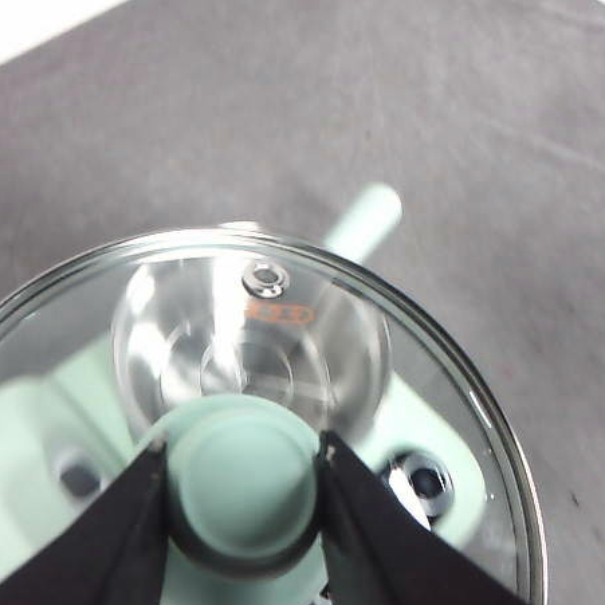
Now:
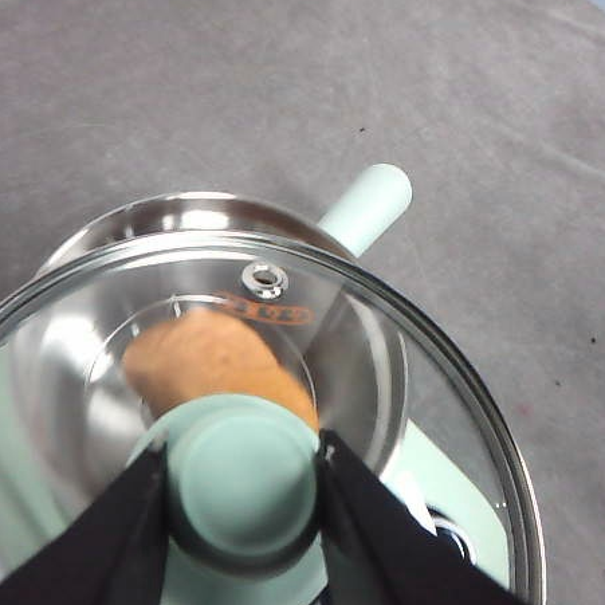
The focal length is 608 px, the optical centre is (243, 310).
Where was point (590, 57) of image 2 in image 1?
[579, 45]
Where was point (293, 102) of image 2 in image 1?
[305, 115]
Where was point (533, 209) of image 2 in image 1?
[521, 197]
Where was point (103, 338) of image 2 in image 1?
[175, 348]
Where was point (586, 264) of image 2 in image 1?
[568, 243]
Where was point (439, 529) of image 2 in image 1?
[421, 468]
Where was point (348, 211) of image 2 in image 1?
[348, 226]
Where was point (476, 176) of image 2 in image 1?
[470, 170]
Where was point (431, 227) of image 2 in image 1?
[429, 219]
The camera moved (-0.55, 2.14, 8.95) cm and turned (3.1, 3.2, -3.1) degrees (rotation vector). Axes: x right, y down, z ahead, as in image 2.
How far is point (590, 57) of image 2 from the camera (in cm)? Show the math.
In image 1: (579, 45)
Lens distortion: small
Corrected for the turn = (579, 45) rotated by (-3.1, -3.2, 3.1) degrees = (542, 107)
Shift in y = 107 - 57 = 50 px
Pixels from centre = 107 - 310 = -203 px
Depth = (focal length * move down - pixels from centre * move ahead) / shift = (608 * 2.14 - (-203) * 8.95) / 50 = (1301.12 - (-1816.85)) / 50 = 3117.97 / 50 = 62.4 cm
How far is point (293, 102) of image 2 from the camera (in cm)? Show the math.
In image 1: (305, 115)
Lens distortion: small
Corrected for the turn = (305, 115) rotated by (-3.1, -3.2, 3.1) degrees = (280, 154)
Shift in y = 154 - 102 = 52 px
Pixels from centre = 154 - 310 = -156 px
Depth = (focal length * move down - pixels from centre * move ahead) / shift = (608 * 2.14 - (-156) * 8.95) / 52 = (1301.12 - (-1396.2)) / 52 = 2697.32 / 52 = 51.9 cm
